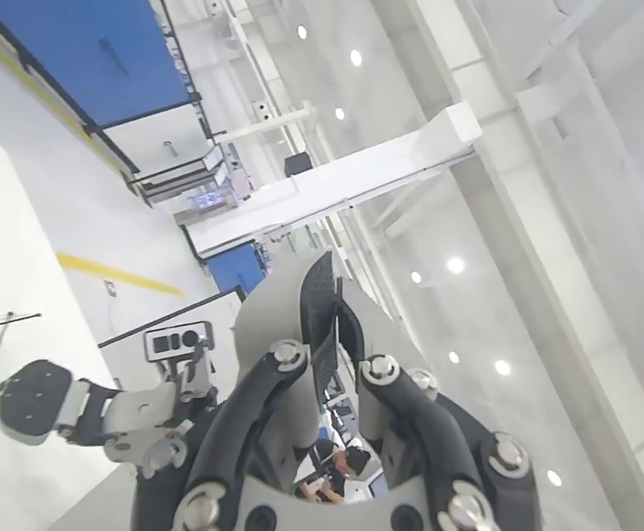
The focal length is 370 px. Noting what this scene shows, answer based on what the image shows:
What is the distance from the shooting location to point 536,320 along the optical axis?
10.690 feet

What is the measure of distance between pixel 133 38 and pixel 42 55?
0.525m

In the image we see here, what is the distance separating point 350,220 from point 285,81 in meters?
2.311

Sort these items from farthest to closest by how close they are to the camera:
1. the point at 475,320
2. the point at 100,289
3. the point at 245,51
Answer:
the point at 245,51 → the point at 475,320 → the point at 100,289

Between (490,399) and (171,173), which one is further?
(490,399)

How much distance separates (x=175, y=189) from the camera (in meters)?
3.881

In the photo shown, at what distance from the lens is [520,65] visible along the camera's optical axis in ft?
8.615

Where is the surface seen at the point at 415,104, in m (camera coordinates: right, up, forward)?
(0.956, 1.638, 3.551)

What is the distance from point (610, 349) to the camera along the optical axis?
2.641 m

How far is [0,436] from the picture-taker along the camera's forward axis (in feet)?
1.179

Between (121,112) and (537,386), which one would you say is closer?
(121,112)

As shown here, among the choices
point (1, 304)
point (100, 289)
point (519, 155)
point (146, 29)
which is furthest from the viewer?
point (519, 155)

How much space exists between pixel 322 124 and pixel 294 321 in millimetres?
5771

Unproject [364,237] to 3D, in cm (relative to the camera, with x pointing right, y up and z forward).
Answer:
(65.4, 42.6, 526.7)

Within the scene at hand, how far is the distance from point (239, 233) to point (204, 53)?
3204 millimetres

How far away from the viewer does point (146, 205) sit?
3.700m

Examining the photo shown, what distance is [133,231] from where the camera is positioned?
291.6 cm

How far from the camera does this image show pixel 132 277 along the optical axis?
2485 mm

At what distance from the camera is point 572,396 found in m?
3.178

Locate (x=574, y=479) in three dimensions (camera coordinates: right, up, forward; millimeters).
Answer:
(2642, -2244, 3425)

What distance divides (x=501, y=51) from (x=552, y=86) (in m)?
0.540

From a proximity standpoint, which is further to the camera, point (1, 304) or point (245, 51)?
point (245, 51)

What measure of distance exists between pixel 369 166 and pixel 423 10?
1311 mm
